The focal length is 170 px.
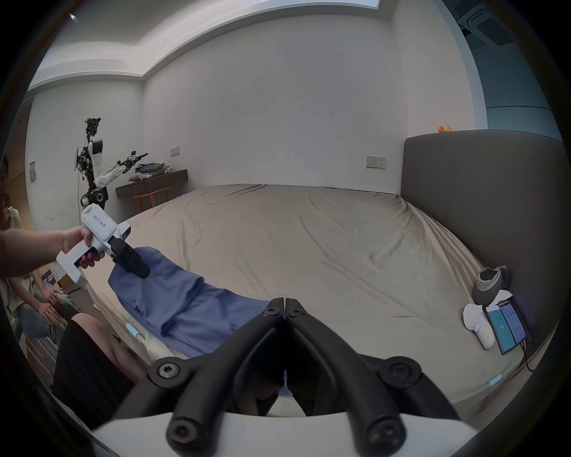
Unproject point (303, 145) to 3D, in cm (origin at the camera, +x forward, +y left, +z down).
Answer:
(132.3, -15.6, -71.2)

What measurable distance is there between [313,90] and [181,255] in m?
1.499

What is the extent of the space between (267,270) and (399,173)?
140.8cm

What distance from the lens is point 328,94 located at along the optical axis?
1.078 metres

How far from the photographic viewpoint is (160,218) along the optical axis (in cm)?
87.5

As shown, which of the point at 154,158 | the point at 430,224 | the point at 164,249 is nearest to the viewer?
the point at 164,249

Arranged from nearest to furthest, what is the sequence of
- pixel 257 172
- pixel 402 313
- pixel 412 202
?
pixel 402 313 < pixel 412 202 < pixel 257 172

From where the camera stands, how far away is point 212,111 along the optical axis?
1.339m

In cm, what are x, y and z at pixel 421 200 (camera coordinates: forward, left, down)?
(85.7, -88.4, -18.6)

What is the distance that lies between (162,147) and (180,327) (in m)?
2.334

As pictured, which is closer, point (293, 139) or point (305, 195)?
point (305, 195)

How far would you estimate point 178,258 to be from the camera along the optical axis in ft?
1.611

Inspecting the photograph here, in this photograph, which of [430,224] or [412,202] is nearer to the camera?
[430,224]

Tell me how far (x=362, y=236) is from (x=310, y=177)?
965 mm

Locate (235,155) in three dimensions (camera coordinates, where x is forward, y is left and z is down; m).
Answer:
(1.496, 0.480, -0.715)

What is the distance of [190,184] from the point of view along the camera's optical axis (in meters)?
1.766

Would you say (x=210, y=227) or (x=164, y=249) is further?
(x=210, y=227)

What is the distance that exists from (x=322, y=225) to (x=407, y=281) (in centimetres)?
40.4

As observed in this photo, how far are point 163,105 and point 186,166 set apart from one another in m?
0.975

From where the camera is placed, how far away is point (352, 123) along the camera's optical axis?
3.741 feet

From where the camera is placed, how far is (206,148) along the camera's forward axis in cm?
152.8

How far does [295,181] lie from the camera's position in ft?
4.842

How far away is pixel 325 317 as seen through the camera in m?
0.297
